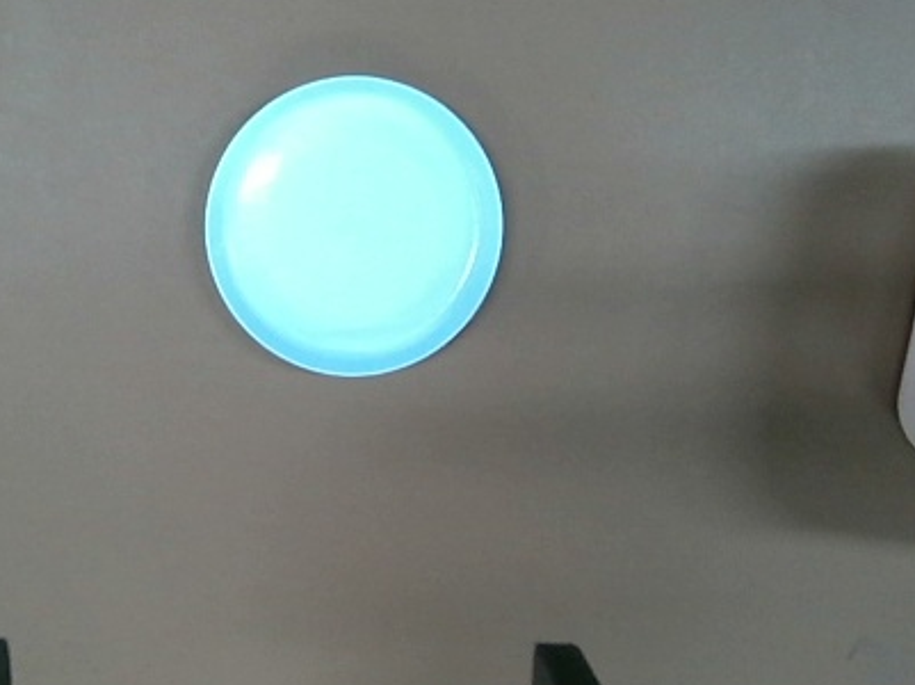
### Any idea how wide the blue plate is?
That'd be about 18.6 centimetres.

